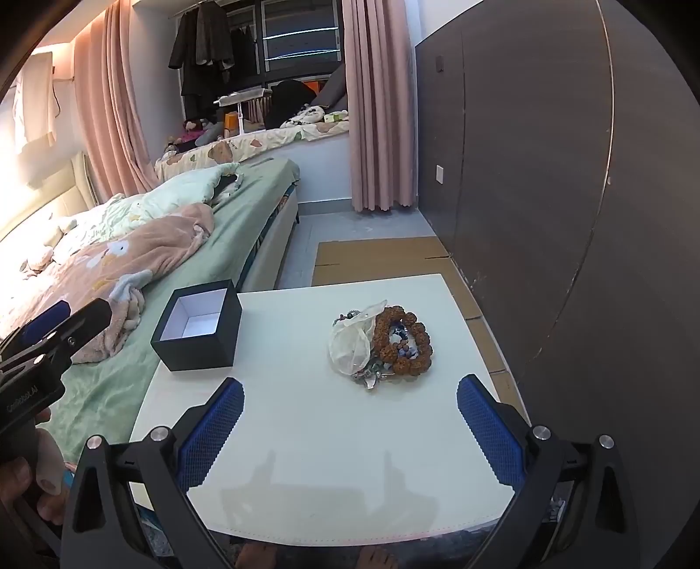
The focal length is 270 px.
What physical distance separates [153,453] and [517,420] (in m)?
0.114

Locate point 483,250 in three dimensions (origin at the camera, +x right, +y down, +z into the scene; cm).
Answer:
(51.0, -19.2, 92.8)

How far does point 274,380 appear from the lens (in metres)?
0.304

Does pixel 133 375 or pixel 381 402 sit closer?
pixel 381 402

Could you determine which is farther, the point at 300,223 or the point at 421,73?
the point at 300,223

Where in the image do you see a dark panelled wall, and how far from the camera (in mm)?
[547,175], 489 mm

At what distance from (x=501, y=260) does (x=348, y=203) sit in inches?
49.60

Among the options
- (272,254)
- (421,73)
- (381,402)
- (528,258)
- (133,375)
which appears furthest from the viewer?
(421,73)

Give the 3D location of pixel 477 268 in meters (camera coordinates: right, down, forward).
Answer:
(0.515, -0.126, 0.991)

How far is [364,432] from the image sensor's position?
248 millimetres

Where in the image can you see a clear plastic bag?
(350, 345)

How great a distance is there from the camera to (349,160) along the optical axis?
4.968 ft

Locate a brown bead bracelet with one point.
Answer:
(402,338)

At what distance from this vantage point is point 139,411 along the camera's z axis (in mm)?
263

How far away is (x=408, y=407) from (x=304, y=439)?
0.113 m

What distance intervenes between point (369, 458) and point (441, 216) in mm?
1374

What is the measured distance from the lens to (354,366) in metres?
0.294

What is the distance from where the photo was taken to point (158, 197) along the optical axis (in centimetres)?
80.9

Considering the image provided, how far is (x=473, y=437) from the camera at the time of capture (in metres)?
0.223

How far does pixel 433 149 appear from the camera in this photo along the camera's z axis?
128.4 cm
